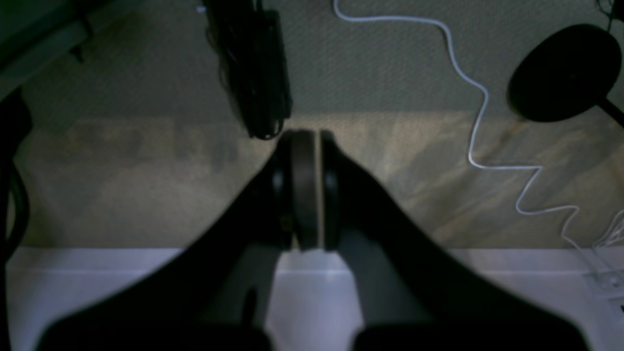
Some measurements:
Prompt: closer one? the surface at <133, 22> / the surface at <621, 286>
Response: the surface at <133, 22>

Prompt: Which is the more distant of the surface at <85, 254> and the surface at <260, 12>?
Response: the surface at <85, 254>

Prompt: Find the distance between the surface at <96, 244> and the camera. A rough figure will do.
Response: about 109 centimetres

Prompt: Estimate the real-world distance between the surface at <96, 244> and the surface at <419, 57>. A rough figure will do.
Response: about 126 centimetres

